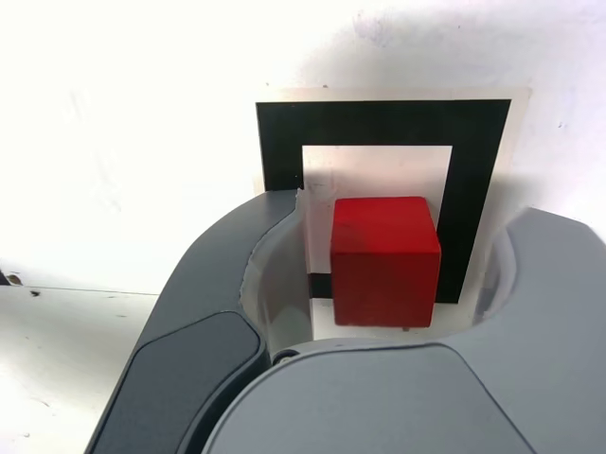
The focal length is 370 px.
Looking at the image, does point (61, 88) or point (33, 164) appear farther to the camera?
point (33, 164)

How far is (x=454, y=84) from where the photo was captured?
0.444 ft

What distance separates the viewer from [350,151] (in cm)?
15.5

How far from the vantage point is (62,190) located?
0.184 metres

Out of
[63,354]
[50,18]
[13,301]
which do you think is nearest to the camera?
[50,18]

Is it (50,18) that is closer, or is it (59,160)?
(50,18)

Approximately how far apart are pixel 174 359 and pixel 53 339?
24.5 centimetres

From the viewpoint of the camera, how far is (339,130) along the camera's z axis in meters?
0.150

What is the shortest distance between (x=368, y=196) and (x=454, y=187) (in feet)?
0.120

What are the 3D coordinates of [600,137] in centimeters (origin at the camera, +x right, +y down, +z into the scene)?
(11.5, -3.4, 14.0)

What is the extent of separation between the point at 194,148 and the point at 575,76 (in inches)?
5.84

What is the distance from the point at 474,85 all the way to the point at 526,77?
1.8cm

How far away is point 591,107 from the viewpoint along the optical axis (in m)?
0.134

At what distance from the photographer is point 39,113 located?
0.161 metres

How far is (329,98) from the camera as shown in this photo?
14.4 cm

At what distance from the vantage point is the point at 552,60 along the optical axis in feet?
0.418

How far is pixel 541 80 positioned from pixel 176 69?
13.6cm

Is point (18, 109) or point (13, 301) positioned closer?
point (18, 109)

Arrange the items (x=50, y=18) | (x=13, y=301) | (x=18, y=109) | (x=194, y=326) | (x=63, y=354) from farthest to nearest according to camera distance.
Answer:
(x=63, y=354)
(x=13, y=301)
(x=18, y=109)
(x=50, y=18)
(x=194, y=326)

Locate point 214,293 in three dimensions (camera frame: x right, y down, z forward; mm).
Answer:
(-19, 15, 82)

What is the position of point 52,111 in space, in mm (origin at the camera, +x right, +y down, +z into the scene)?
(-108, -51, 160)

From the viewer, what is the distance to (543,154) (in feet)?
0.479
